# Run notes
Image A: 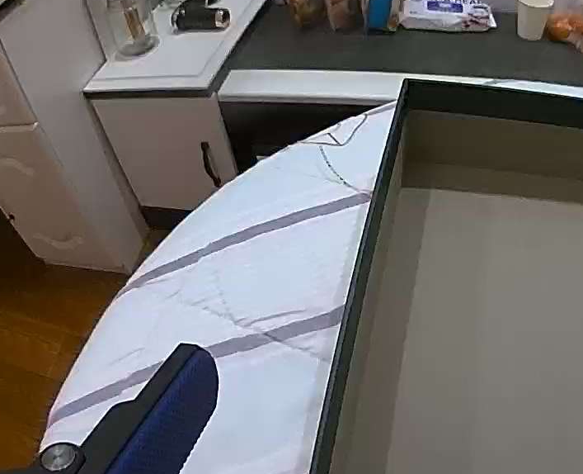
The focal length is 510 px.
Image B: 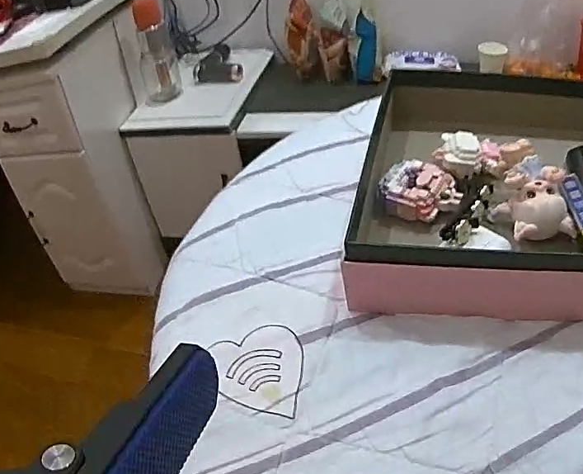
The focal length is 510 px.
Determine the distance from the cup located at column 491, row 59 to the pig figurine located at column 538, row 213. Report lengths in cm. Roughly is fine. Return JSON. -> {"result_cm": 94}
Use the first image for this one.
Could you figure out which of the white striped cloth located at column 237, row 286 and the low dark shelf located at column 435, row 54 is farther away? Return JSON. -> {"result": "low dark shelf"}
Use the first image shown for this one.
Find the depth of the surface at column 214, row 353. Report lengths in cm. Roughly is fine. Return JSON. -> {"result_cm": 23}
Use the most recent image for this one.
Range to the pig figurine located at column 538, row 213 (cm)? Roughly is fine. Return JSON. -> {"result_cm": 32}
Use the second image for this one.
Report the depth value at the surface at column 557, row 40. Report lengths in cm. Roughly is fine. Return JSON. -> {"result_cm": 107}
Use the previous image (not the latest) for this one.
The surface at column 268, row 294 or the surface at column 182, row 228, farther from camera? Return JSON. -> {"result": "surface at column 182, row 228"}
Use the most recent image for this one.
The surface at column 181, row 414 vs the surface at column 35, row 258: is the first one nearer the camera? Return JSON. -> {"result": true}
